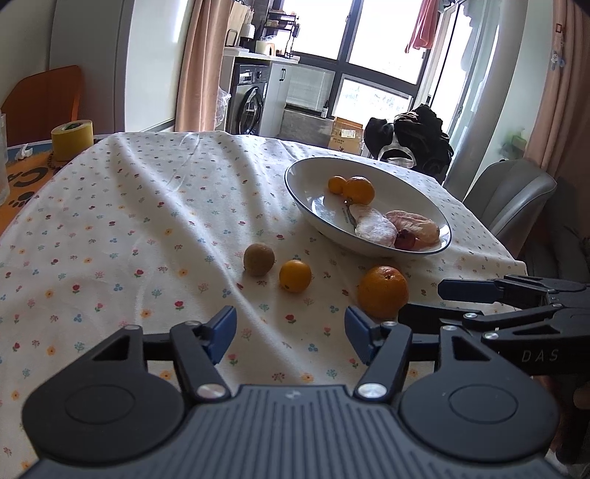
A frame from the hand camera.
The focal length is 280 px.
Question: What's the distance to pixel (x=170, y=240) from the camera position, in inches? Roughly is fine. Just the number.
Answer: 9

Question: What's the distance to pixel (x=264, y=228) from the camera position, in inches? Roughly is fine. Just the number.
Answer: 11

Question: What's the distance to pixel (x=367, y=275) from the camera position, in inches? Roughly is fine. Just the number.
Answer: 8

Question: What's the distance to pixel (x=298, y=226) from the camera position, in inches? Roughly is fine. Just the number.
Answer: 11

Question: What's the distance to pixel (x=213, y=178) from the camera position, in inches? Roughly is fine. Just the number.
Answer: 13

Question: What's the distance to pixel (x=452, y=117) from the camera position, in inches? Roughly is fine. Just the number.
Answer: 51

